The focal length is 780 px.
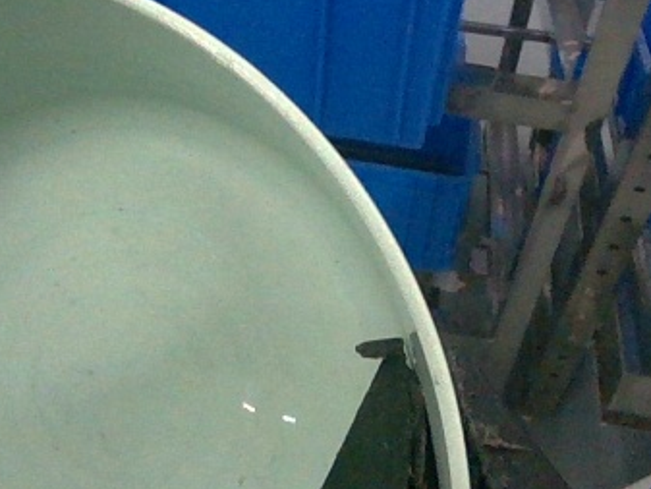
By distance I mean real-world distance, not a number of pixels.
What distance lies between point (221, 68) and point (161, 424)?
6.8cm

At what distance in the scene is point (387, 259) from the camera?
86 mm

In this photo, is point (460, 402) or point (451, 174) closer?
point (460, 402)

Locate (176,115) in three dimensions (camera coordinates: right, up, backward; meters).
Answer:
(-0.021, 0.018, -0.110)

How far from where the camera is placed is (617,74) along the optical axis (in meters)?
0.72

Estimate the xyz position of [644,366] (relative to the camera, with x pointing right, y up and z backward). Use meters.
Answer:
(0.384, -0.147, -0.933)

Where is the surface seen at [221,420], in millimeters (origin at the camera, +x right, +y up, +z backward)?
(-16, -27, -124)

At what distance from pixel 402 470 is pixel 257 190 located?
0.05m

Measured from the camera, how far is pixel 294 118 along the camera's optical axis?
0.08 m

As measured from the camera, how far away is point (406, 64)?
59.9cm

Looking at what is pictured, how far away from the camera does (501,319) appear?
101.6 cm

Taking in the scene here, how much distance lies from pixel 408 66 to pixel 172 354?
510 millimetres

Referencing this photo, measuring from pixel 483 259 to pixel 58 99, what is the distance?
140.5 cm

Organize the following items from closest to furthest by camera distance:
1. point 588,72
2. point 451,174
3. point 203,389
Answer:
1. point 203,389
2. point 588,72
3. point 451,174

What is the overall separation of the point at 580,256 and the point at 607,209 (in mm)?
105

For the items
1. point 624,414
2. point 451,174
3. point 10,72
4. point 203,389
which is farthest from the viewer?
point 451,174

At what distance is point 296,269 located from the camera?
11.2cm

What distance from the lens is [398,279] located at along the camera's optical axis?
86mm

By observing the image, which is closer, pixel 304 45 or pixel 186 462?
pixel 186 462

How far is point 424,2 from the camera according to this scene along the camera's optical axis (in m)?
0.57

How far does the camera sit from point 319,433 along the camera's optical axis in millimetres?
116

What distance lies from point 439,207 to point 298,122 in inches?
39.04

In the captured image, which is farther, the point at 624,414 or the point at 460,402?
the point at 624,414
